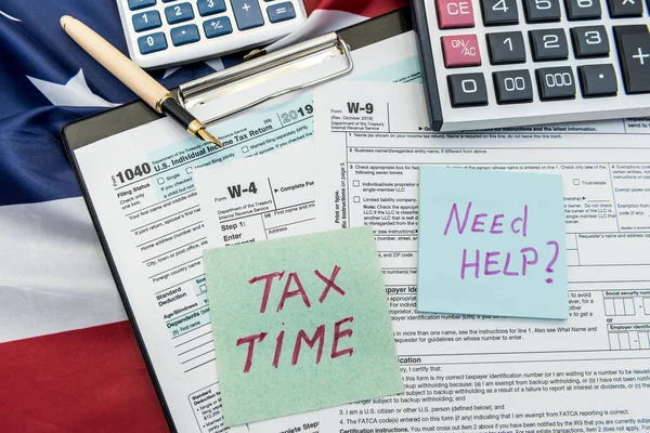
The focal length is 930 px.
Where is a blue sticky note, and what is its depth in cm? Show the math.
Position in the image: (492, 244)
Endpoints: (419, 183), (568, 306)
Apparent span = sqrt((568 - 419)**2 + (306 - 183)**2) = 193 px
Actual span ~ 10.0 cm
Distance from the camera = focal length * actual span / apparent span = 930 * 10.0 / 193 = 48.2 cm
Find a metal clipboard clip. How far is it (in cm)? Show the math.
Position in the image: (271, 76)
Endpoints: (180, 102), (349, 50)
Apparent span = sqrt((349 - 180)**2 + (102 - 50)**2) = 177 px
Actual span ~ 9.4 cm
Distance from the camera = focal length * actual span / apparent span = 930 * 9.4 / 177 = 49.4 cm
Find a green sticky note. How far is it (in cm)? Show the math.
Position in the image: (299, 325)
Endpoints: (217, 370), (381, 277)
Apparent span = sqrt((381 - 217)**2 + (370 - 277)**2) = 189 px
Actual span ~ 9.5 cm
Distance from the camera = focal length * actual span / apparent span = 930 * 9.5 / 189 = 46.7 cm
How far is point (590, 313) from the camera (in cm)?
47.7
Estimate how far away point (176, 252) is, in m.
0.474
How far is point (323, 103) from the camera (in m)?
0.497
